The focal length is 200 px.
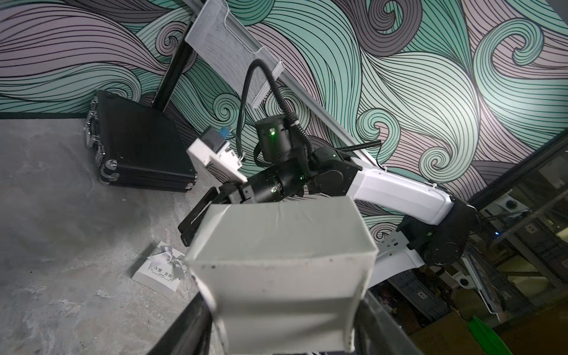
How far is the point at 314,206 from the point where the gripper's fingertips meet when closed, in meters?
0.042

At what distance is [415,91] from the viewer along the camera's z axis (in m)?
0.586

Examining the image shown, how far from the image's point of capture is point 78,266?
0.315 m

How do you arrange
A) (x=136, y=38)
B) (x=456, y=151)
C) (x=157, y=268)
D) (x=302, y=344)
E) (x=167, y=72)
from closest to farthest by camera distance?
(x=302, y=344) < (x=157, y=268) < (x=136, y=38) < (x=456, y=151) < (x=167, y=72)

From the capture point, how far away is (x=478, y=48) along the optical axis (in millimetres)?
528

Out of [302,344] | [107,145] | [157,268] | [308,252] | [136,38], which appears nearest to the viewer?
[308,252]

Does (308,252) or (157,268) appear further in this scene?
(157,268)

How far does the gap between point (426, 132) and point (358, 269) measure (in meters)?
0.694

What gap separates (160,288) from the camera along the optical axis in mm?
361

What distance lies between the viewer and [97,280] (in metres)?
0.317

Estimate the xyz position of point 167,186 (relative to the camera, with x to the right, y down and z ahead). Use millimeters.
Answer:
(-295, 13, 520)

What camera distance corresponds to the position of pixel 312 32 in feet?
1.972

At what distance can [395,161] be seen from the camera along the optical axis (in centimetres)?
64.8

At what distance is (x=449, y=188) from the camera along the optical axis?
634mm

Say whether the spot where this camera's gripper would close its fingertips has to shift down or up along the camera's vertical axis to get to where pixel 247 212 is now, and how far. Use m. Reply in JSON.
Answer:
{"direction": "up", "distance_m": 0.036}

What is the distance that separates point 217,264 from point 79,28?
0.646 meters

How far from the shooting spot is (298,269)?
0.077m

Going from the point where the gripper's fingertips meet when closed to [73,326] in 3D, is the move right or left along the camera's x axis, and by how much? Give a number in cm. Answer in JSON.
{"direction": "left", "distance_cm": 28.2}

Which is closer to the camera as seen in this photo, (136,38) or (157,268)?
(157,268)

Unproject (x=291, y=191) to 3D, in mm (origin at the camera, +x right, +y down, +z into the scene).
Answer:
(17, 15, 319)

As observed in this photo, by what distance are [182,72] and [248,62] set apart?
0.956ft

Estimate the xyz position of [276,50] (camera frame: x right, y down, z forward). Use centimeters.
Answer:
(-1.2, -39.1, 63.5)

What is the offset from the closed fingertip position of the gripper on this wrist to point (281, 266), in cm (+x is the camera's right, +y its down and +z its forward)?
(0.0, -2.0, -1.9)

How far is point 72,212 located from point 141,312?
0.212 metres

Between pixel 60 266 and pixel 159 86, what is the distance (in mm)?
610

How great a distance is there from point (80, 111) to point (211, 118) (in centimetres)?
35.2

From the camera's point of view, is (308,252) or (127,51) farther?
(127,51)
